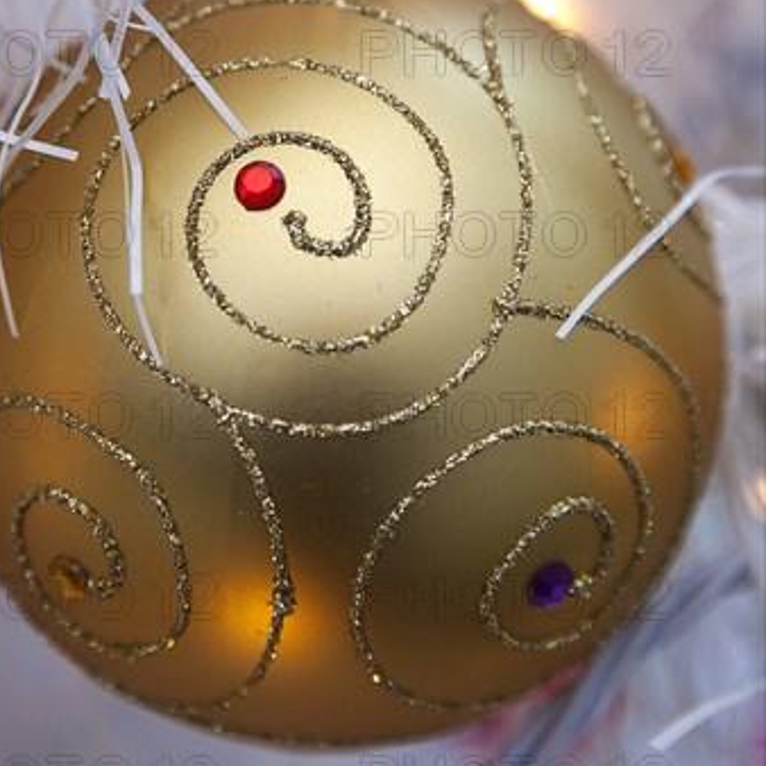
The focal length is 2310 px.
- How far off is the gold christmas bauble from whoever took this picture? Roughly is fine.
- 221 mm.
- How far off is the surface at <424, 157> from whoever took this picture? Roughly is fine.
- 226 mm.
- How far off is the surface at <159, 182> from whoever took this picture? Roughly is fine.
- 226 mm.
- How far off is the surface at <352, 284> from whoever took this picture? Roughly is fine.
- 221 mm.
